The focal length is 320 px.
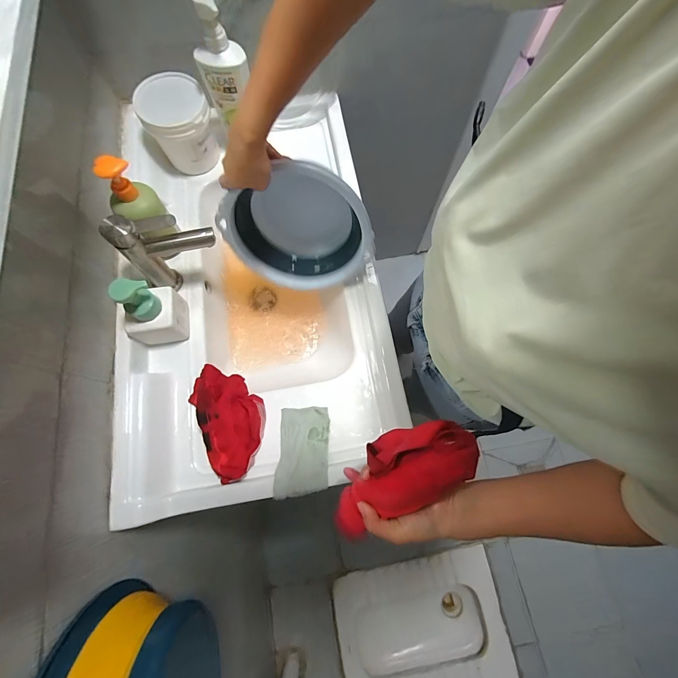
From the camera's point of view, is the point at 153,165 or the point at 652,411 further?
the point at 153,165

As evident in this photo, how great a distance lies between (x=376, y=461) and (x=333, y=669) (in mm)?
1242

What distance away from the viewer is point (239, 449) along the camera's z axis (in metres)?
0.495

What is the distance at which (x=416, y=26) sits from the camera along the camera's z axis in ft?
2.038

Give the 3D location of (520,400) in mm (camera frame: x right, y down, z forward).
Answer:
(133, 45, 234)

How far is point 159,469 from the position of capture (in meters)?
0.490

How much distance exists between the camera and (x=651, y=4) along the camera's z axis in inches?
5.52

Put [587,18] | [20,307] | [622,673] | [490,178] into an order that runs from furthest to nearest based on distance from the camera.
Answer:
[622,673] > [20,307] > [490,178] > [587,18]

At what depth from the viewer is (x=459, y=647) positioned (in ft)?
3.660

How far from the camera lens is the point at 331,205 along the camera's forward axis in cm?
70.2

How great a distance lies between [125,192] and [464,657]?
163.9 cm

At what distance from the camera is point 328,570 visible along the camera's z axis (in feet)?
3.548

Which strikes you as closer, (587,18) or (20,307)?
(587,18)

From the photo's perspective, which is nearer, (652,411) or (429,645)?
(652,411)

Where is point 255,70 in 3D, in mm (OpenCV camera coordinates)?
(-79, -253, 299)

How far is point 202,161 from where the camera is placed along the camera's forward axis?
2.153 feet

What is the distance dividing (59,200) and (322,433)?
561mm

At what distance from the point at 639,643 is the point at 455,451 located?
1.681 meters

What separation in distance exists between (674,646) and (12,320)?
7.295 feet

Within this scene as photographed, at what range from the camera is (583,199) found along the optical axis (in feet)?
0.581

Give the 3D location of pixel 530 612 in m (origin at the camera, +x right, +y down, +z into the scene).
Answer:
(0.723, 1.032, 1.201)

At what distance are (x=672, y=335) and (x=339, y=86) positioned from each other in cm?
78.5

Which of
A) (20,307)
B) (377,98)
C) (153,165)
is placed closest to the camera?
(20,307)
